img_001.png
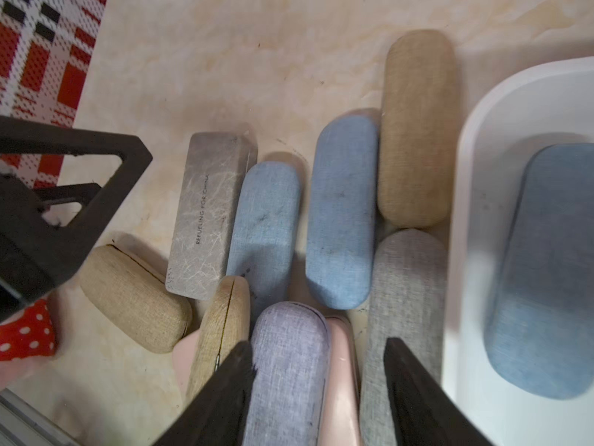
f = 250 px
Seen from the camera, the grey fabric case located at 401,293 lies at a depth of 19 centimeters.
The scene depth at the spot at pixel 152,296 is 28 centimeters.
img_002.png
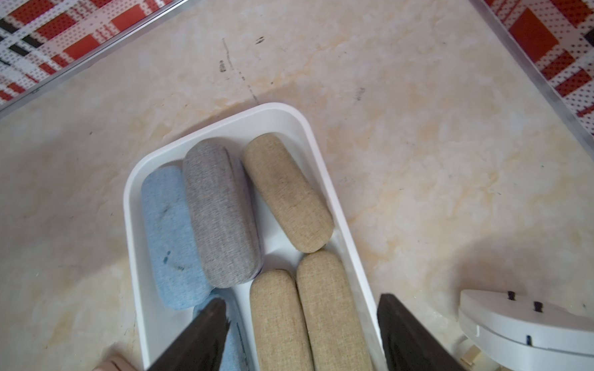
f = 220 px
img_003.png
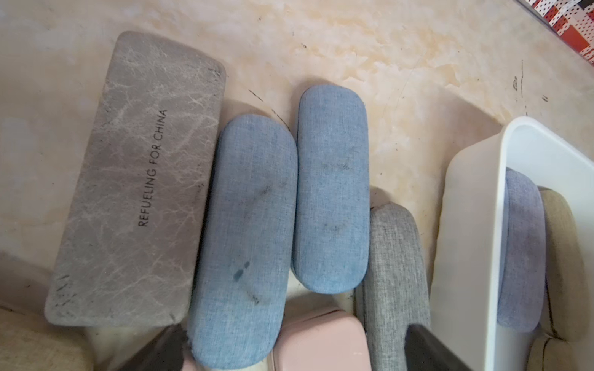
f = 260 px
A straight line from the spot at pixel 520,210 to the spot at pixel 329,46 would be 25 centimeters long.
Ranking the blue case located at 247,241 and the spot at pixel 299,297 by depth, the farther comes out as the spot at pixel 299,297.
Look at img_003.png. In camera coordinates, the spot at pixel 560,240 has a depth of 30 centimeters.
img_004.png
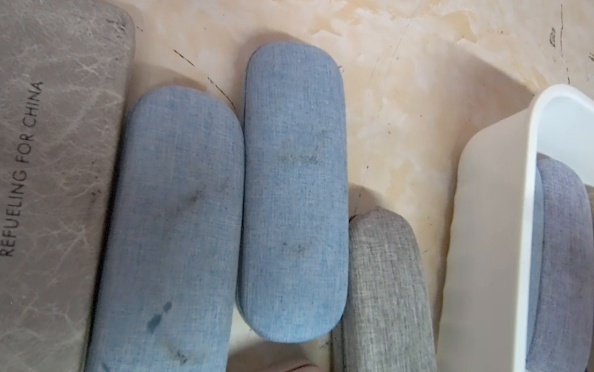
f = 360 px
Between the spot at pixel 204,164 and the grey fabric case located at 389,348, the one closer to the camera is the spot at pixel 204,164.
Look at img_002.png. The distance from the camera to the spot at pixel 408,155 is 31 centimeters.
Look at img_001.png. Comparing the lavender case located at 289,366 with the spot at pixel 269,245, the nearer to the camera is the lavender case located at 289,366.
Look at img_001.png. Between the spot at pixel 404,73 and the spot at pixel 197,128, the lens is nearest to the spot at pixel 404,73.
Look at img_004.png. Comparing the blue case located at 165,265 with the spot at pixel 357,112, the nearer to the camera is the blue case located at 165,265.
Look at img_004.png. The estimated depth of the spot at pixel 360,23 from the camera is 28 centimeters.
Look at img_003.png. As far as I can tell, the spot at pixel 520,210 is 27 centimeters from the camera.
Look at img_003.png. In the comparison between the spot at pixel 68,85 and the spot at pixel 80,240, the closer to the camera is the spot at pixel 80,240.
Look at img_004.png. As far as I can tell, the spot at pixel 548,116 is 28 centimeters from the camera.
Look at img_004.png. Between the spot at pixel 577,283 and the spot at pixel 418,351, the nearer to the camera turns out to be the spot at pixel 418,351.
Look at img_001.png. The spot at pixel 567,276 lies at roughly 15 centimeters from the camera.
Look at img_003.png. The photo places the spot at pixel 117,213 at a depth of 13 centimeters.
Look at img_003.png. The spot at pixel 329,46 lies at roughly 26 centimeters from the camera.
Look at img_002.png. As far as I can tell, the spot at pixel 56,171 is 42 centimeters from the camera.
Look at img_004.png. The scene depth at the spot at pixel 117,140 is 16 centimeters.
